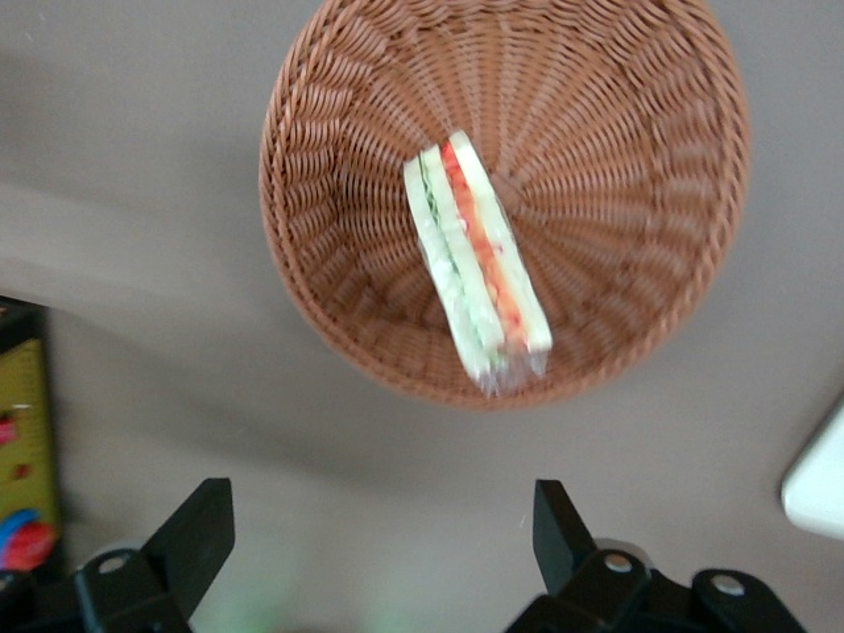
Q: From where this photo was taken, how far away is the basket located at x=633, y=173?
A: Around 34.3cm
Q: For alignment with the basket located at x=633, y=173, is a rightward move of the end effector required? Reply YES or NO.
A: YES
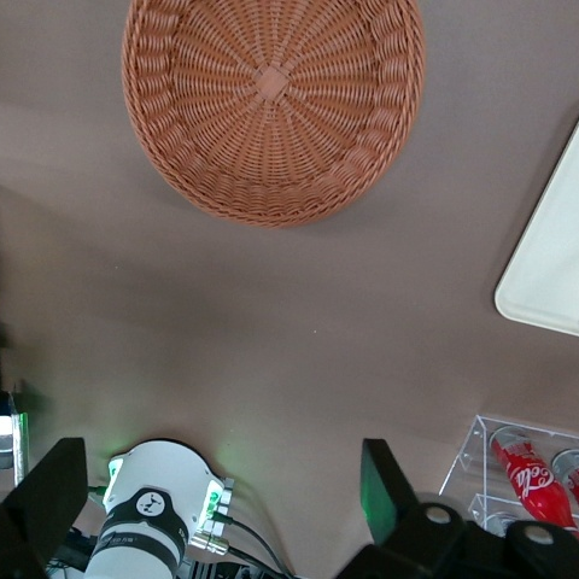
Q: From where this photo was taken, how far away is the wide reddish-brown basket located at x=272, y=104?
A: Around 50.4cm
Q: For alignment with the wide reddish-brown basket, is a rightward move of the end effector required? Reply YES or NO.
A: YES
